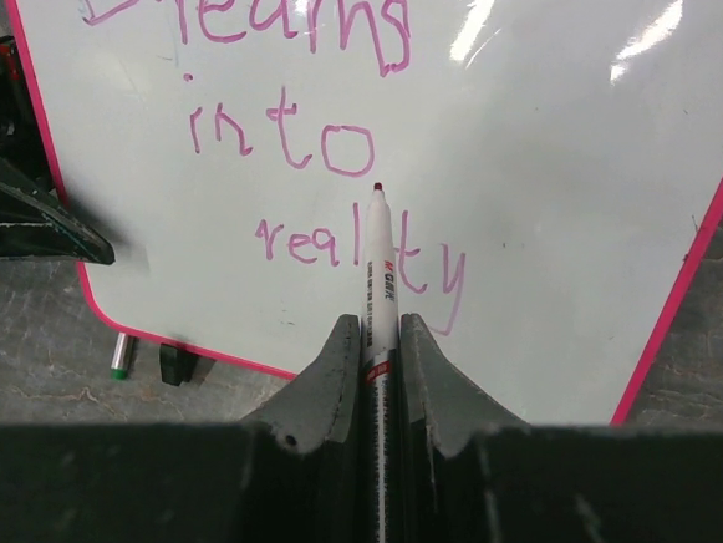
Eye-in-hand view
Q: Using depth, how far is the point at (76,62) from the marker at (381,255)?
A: Around 22.3 cm, point to point.
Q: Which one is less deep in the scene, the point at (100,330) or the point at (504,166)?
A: Looks like the point at (504,166).
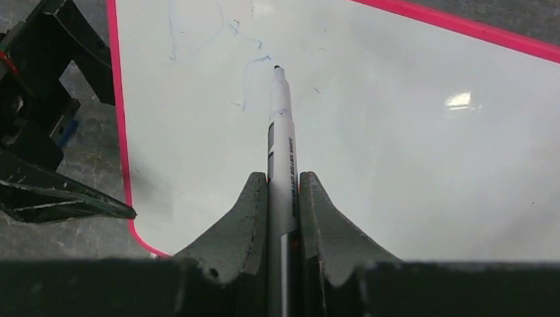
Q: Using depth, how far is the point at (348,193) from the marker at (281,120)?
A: Around 13.0 cm, point to point.
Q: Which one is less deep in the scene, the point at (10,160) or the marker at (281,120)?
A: Looks like the marker at (281,120).
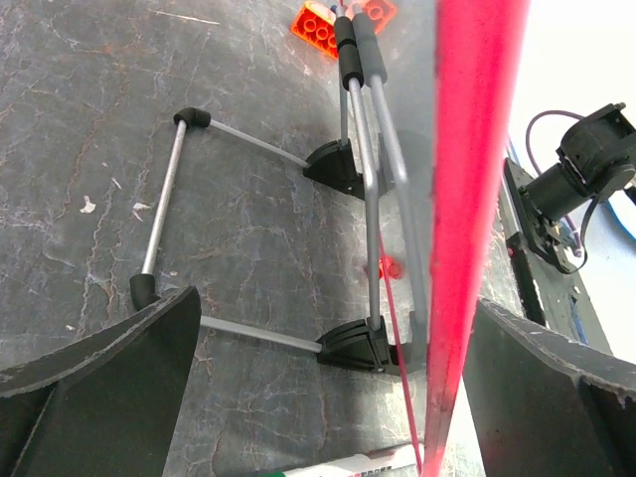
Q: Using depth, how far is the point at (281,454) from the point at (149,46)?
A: Around 28.7 cm, point to point.
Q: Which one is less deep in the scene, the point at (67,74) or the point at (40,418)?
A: Looks like the point at (40,418).
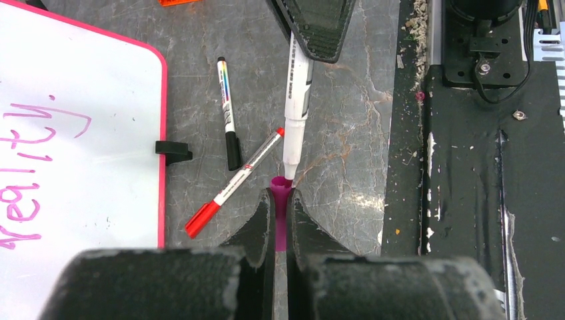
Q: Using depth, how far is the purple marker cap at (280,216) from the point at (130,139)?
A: Around 23.4 cm, point to point.
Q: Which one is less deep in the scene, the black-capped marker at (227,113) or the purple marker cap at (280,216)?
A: Looks like the purple marker cap.
